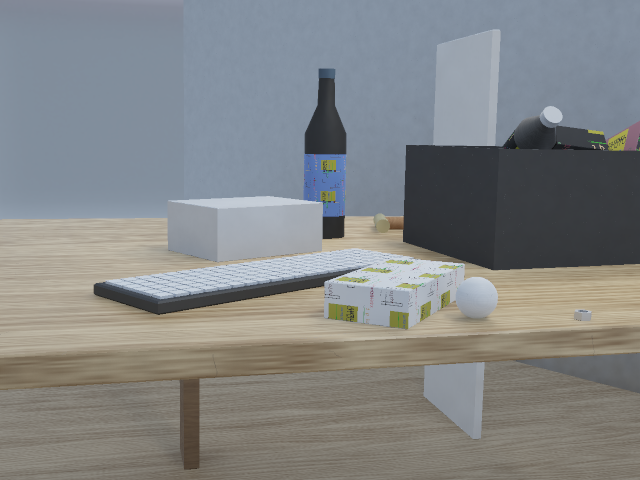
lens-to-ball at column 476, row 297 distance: 78.0 centimetres
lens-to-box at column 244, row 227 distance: 114.2 centimetres
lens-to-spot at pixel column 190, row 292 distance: 82.7 centimetres
